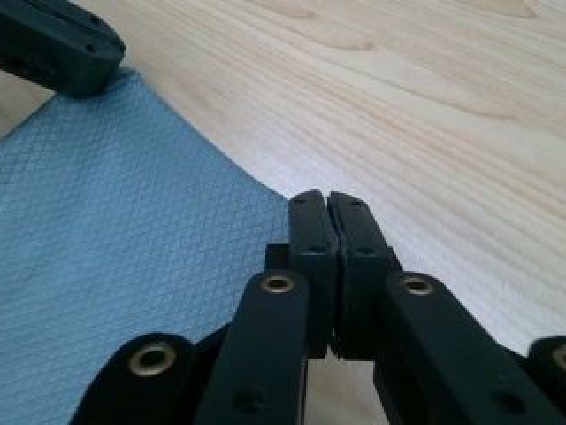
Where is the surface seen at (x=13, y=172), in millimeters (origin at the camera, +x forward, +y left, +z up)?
(137, 95, 14)

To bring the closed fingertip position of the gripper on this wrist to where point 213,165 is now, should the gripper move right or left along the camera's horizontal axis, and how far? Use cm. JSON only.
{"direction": "left", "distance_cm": 3.6}

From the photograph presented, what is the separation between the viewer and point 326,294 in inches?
3.07

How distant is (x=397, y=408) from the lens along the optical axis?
6.8 centimetres

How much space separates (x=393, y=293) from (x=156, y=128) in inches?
4.36

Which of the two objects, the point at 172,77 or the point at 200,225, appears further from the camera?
the point at 172,77

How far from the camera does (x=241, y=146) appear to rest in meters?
0.144

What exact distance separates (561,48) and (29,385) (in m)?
0.229

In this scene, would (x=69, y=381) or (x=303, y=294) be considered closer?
(x=303, y=294)

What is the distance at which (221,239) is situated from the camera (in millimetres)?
107

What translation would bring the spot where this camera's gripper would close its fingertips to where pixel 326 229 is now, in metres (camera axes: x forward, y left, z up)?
(-0.027, 0.002, 0.005)

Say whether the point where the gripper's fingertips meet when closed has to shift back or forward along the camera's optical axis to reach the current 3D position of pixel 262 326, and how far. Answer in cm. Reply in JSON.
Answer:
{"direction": "back", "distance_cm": 5.1}

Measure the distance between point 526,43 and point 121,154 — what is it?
0.570 ft

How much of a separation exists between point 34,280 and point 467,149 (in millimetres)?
153

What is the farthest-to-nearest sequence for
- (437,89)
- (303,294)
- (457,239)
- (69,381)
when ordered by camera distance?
(437,89)
(457,239)
(69,381)
(303,294)

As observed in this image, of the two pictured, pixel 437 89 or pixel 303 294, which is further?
pixel 437 89

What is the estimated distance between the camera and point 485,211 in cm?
12.6

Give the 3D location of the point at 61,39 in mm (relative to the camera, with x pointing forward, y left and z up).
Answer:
(130, 74, 58)

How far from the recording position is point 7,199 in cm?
13.3

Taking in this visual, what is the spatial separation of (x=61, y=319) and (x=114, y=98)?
0.084 meters

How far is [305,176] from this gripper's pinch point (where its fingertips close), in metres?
0.033

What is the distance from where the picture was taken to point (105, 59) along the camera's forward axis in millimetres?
139

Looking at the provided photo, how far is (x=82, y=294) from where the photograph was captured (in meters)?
0.110

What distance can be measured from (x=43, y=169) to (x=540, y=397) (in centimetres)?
15.4

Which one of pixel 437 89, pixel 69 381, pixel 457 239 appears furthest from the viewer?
pixel 437 89

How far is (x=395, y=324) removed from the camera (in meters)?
0.067

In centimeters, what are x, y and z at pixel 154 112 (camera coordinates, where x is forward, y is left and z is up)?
(14.7, 4.9, 3.8)
